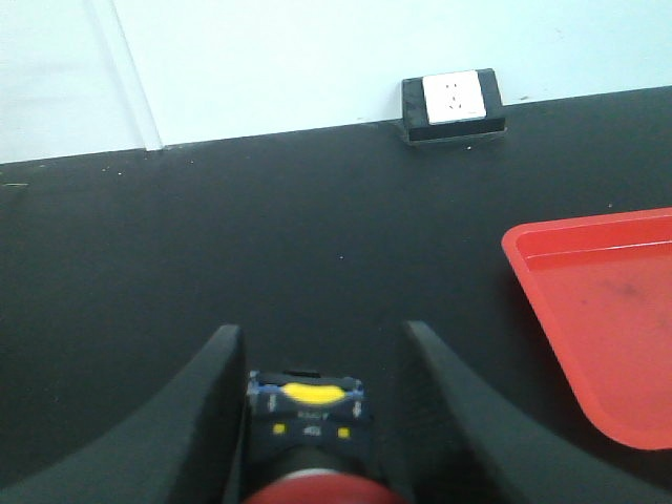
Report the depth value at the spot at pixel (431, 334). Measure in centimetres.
Roughly 10.8 cm.

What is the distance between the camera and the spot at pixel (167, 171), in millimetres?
About 829 mm.

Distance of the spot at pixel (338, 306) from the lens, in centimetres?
54.5 cm, roughly.

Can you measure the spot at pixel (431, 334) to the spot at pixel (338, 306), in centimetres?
I get 44.1 cm.

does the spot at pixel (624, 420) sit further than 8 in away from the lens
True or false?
true

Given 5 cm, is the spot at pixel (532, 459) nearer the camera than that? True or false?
false

